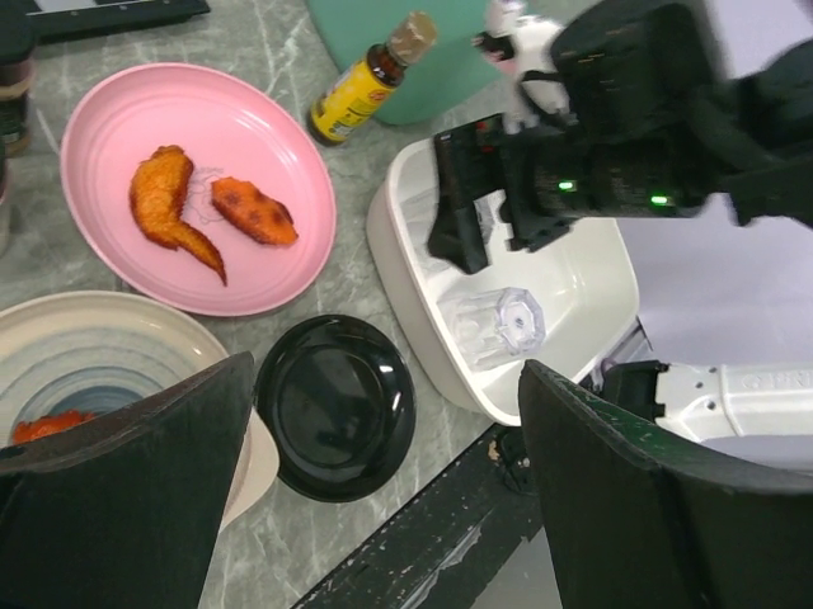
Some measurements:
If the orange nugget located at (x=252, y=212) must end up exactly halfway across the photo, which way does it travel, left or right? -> right
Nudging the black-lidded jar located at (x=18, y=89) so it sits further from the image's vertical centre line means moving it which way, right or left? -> left
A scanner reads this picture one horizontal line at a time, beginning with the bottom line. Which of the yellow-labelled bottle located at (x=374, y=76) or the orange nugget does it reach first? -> the orange nugget
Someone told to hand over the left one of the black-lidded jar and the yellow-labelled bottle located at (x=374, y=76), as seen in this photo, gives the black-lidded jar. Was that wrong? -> no
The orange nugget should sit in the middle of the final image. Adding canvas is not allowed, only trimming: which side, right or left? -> right
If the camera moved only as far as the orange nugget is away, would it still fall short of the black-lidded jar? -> no
